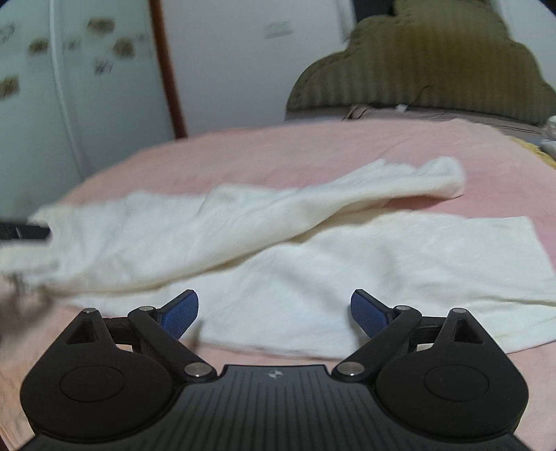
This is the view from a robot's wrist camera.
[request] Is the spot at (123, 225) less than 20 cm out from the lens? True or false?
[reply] false
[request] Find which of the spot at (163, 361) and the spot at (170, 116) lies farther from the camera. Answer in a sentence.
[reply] The spot at (170, 116) is the farther one.
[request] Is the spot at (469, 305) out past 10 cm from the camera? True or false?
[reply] true
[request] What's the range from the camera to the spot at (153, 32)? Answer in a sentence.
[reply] It's roughly 116.0 cm from the lens.
